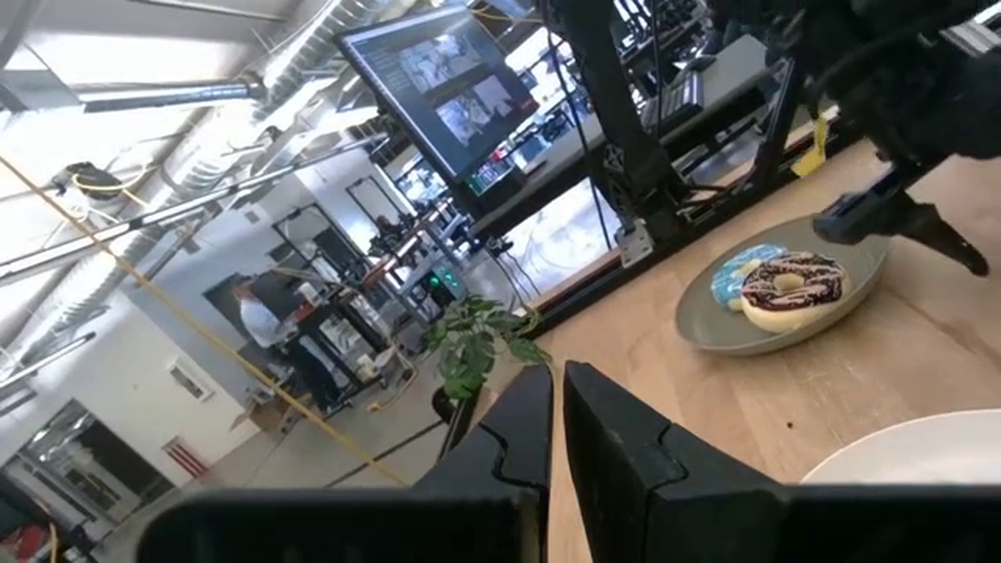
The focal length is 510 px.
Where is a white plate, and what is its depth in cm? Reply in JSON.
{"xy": [940, 448], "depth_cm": 26.3}
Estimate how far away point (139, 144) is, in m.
3.903
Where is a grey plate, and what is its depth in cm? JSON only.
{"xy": [717, 329], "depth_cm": 48.3}
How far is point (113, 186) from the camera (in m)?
3.773
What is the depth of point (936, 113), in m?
0.303
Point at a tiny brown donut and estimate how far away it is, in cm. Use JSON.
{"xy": [798, 286], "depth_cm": 41.1}
